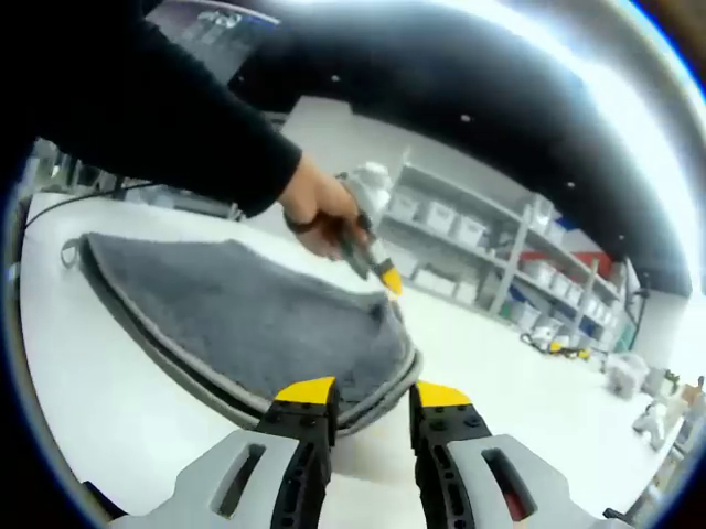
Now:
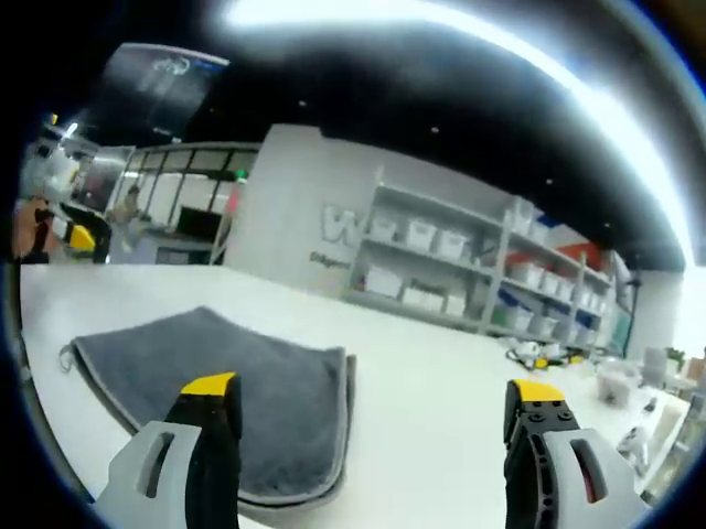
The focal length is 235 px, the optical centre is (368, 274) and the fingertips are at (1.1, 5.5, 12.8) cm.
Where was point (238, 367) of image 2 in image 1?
[274, 296]
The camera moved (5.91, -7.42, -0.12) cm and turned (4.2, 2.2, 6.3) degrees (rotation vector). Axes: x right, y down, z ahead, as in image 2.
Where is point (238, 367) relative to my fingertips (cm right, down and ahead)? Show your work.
In image 1: (274, 296)
Lens distortion: too large to triangulate
Depth by eye ≈ 28.2 cm
Right of the camera ≈ -18.7 cm
Down from the camera ≈ 13.4 cm
From the fingertips = (right, down, depth) − fingertips = (-18.7, 13.4, 28.2) − (1.1, 5.5, 12.8) = (-19.8, 7.9, 15.4) cm
Is that point where the fingertips would close? no
